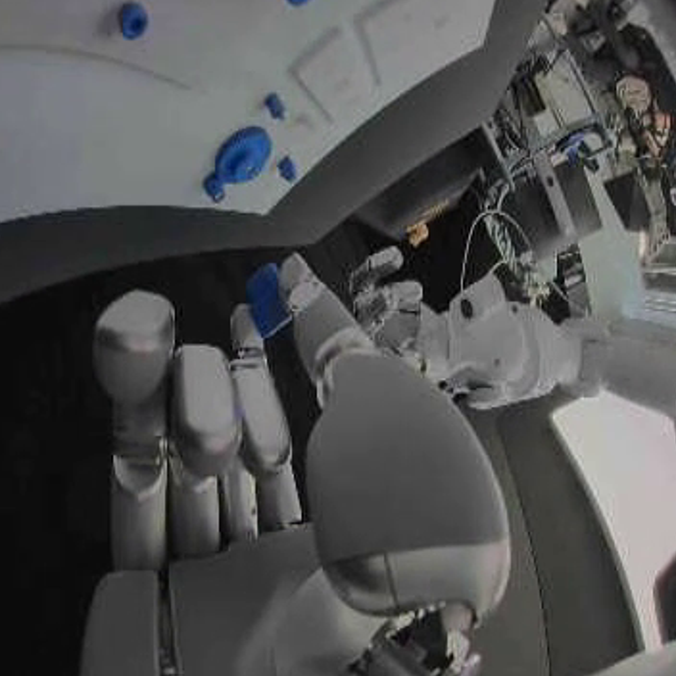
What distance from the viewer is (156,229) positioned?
0.791 ft

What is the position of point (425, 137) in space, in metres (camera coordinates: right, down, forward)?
(0.190, -0.337, 0.479)

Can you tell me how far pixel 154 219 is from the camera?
0.23 metres

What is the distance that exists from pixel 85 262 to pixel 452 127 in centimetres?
66.8

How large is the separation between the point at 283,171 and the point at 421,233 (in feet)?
6.65

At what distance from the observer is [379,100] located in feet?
0.93

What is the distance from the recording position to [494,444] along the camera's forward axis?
6.355 feet

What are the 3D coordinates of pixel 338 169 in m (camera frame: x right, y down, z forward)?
(0.007, -0.238, 0.427)

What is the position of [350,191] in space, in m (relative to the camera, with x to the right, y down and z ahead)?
(0.033, -0.267, 0.560)

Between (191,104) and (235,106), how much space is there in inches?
1.64

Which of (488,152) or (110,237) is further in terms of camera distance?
(488,152)

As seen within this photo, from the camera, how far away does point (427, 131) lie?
45.6 cm

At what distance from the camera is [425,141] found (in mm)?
498

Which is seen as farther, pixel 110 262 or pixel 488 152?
pixel 488 152

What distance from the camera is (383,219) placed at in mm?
1428

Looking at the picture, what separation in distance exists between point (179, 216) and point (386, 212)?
1.34 meters

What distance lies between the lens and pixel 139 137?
132mm

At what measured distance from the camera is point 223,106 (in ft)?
0.55

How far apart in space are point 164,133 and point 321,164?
0.858ft

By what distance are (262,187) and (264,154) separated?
92mm
